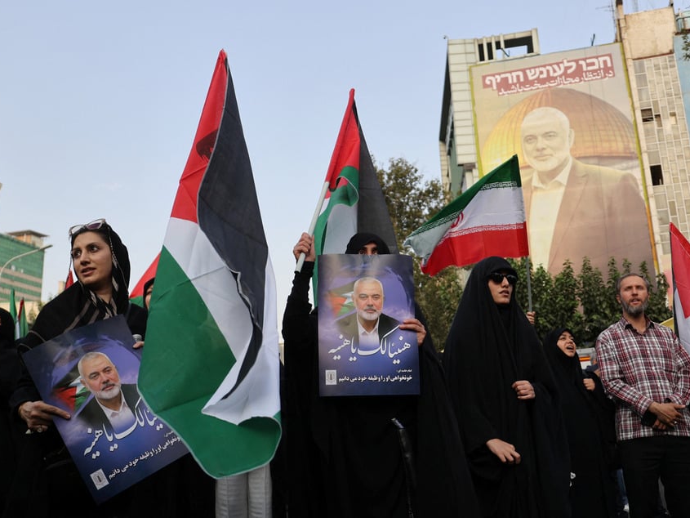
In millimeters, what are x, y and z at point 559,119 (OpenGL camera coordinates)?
(10924, 7083, -35236)

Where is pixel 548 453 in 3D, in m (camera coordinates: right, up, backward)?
(1.07, -1.02, -3.64)

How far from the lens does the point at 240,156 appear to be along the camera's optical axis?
132 inches

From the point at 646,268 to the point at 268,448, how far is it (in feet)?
102

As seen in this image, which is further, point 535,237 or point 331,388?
point 535,237

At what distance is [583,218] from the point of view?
34292mm

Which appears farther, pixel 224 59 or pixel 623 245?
pixel 623 245

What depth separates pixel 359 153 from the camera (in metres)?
4.84

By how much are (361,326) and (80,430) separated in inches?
50.4

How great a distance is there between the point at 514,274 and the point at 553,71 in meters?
34.9

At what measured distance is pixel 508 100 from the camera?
119 ft

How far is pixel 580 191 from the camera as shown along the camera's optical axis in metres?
34.6

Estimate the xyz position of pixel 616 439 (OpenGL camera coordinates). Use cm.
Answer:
(197, -130, -501)

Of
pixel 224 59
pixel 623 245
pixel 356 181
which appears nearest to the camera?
pixel 224 59

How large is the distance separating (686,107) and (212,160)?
118 ft

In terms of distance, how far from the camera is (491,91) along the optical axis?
36.6 m

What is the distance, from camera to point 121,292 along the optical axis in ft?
11.0

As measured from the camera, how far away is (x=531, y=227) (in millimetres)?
34498

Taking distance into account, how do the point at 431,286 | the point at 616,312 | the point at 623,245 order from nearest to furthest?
the point at 431,286, the point at 616,312, the point at 623,245

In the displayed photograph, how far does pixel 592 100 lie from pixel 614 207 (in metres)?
5.69

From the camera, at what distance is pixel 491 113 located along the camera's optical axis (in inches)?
1431

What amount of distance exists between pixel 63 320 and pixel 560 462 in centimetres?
263

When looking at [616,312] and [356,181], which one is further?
[616,312]
